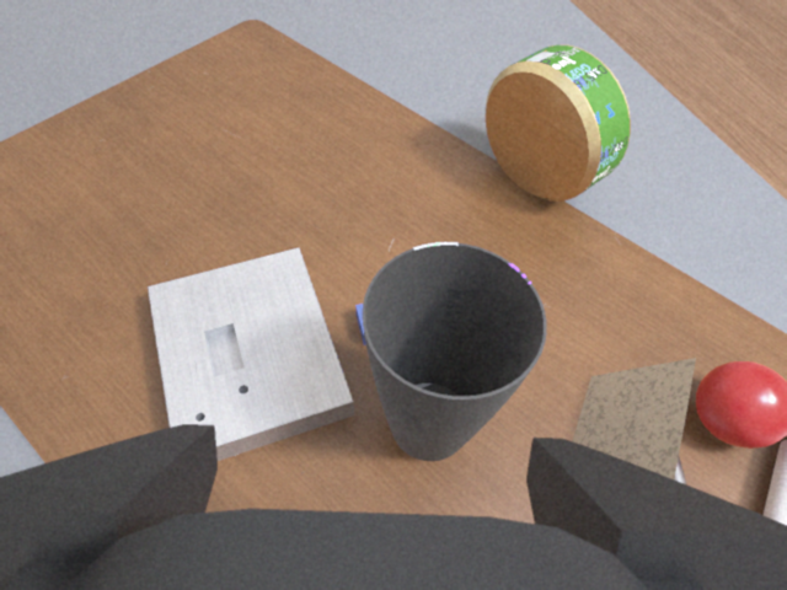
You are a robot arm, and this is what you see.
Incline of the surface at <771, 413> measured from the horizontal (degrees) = 35
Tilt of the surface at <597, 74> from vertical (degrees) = 73
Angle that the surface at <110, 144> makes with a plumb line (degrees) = 90
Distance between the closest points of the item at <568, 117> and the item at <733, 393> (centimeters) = 12
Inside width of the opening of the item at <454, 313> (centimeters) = 6
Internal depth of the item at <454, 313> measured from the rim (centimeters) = 9
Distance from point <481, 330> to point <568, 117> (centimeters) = 14
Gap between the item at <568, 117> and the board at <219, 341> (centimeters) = 14
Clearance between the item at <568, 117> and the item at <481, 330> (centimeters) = 13
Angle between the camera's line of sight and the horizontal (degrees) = 56
